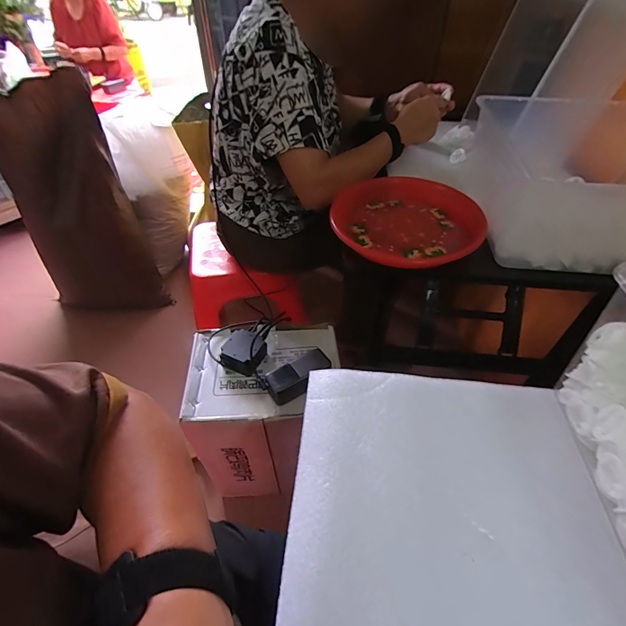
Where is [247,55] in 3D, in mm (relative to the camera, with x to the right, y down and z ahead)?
(-108, -427, 580)

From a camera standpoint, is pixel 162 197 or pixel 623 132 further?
pixel 162 197

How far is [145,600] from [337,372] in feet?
0.813

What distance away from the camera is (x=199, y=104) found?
3.963 ft

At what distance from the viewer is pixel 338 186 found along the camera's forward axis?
640 millimetres

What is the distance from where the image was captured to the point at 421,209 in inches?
24.19

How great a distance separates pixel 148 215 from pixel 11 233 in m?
0.835

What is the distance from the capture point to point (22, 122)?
95.1 centimetres

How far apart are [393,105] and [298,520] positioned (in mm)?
835

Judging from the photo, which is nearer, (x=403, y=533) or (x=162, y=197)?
(x=403, y=533)

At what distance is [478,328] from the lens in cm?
113.3

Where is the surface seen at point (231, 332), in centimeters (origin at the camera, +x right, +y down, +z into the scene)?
(-18.4, 4.5, 79.0)

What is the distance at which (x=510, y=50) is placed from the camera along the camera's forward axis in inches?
30.88

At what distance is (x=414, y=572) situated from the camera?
0.839 ft

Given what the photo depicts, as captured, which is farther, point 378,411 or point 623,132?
point 623,132

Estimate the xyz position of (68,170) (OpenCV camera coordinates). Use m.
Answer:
(-0.732, -0.427, 1.050)

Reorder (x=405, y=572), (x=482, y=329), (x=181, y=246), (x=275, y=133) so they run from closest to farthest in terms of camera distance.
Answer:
1. (x=405, y=572)
2. (x=275, y=133)
3. (x=482, y=329)
4. (x=181, y=246)

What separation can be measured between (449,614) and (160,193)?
4.871 ft

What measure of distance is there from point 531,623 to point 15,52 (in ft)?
8.641

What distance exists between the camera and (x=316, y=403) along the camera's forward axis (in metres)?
0.356

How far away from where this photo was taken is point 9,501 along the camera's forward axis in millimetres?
177

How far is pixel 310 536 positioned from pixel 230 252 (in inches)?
29.46

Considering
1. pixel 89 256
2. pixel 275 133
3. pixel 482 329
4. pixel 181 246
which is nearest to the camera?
pixel 275 133
